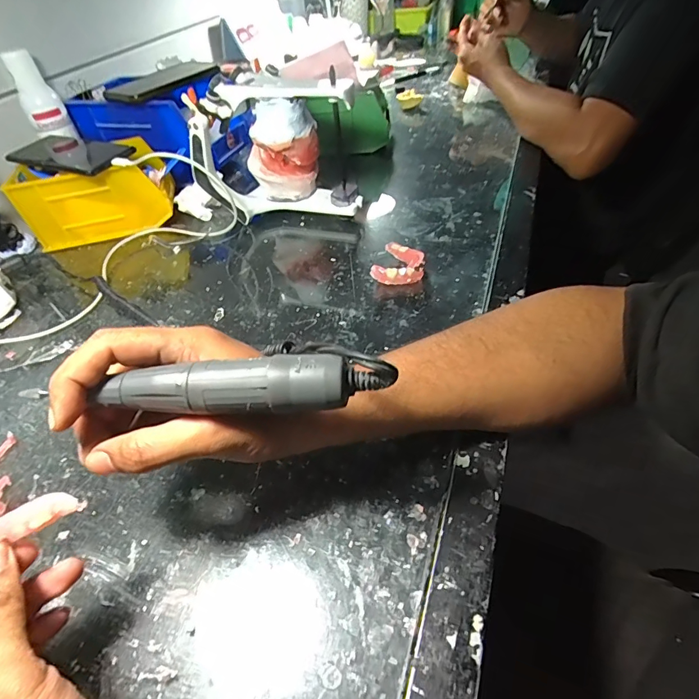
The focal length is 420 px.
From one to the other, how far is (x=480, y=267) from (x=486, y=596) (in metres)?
0.304

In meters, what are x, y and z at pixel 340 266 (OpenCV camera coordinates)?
(-0.010, -0.091, 0.461)

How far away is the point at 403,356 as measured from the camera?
0.880ft

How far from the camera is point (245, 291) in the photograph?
444 mm

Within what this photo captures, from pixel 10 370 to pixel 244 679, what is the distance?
0.344 m

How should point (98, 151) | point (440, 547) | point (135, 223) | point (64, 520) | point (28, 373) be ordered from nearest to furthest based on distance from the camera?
point (440, 547), point (64, 520), point (28, 373), point (135, 223), point (98, 151)

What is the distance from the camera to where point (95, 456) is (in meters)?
0.210

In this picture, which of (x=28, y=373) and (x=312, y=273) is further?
(x=312, y=273)

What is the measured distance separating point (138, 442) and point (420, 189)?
502 mm

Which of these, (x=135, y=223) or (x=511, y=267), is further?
(x=135, y=223)

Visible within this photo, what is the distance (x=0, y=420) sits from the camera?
0.351 meters

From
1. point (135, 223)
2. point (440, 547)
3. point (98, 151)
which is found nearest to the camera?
point (440, 547)

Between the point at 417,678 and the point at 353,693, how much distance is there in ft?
0.107

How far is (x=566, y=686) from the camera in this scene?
1.535ft

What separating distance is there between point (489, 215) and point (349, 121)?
273 mm

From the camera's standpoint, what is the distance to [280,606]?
23.9cm

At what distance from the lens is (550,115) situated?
1.950ft

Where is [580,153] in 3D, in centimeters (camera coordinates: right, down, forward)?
(30.3, -25.7, 55.5)

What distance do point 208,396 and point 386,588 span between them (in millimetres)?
148

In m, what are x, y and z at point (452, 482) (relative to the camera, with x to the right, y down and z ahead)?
(0.068, 0.088, 0.282)

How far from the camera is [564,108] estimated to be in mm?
579

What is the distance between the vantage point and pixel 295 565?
25.2 centimetres

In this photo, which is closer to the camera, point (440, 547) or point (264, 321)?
point (440, 547)
